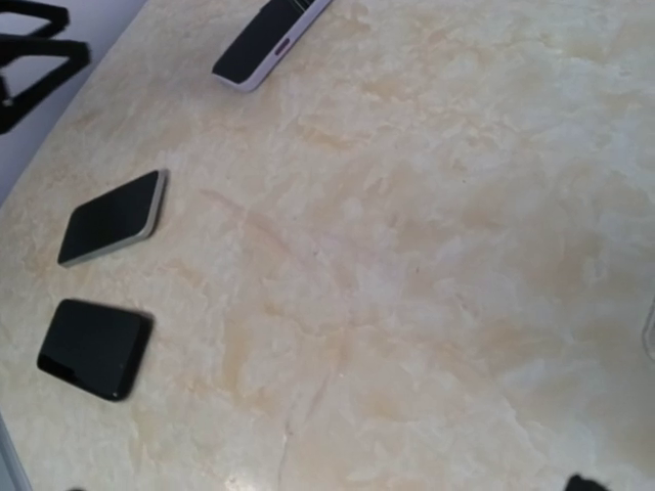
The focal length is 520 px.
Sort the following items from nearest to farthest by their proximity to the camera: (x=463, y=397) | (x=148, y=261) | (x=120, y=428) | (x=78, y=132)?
(x=463, y=397)
(x=120, y=428)
(x=148, y=261)
(x=78, y=132)

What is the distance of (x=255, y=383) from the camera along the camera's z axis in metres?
0.319

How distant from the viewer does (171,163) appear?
1.563 feet

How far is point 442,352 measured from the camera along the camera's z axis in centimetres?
26.5

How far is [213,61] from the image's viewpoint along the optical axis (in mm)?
521

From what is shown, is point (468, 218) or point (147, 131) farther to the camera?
point (147, 131)

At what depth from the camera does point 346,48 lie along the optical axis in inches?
16.36

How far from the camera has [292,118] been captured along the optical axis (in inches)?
16.19

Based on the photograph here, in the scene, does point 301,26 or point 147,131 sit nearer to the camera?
point 301,26

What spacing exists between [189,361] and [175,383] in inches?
0.74

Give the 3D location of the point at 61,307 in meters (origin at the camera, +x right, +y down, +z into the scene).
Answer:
(-0.246, 0.058, 0.461)

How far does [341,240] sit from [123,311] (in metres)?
0.197

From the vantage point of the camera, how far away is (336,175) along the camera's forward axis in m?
0.358

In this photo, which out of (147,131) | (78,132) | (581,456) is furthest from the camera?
(78,132)

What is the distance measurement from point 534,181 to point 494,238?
1.59 inches

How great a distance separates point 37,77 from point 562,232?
2.413 ft

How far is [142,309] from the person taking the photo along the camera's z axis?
40.7cm

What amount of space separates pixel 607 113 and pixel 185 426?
32.6cm

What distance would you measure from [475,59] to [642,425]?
0.819 ft

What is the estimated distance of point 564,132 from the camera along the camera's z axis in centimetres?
28.0

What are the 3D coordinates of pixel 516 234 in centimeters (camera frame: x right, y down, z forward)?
(10.4, -0.6, 27.1)

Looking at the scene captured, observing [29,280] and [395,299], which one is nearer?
[395,299]

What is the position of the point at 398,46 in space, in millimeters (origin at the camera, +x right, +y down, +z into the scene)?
(58, -153, 383)
